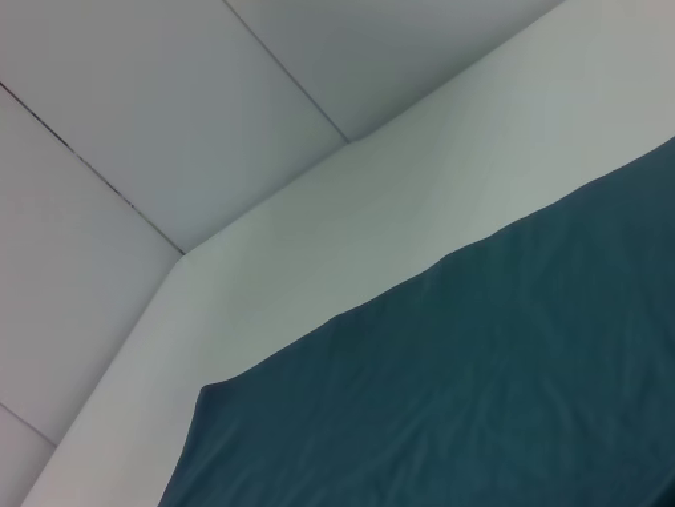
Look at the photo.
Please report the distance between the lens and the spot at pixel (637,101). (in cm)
60.2 centimetres.

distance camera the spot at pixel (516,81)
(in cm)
80.7 centimetres.

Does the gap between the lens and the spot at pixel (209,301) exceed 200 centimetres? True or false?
False.

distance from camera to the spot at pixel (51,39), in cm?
110.8 centimetres.

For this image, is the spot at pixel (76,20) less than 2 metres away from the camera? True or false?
True.

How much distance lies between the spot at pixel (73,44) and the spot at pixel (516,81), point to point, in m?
0.620 metres.

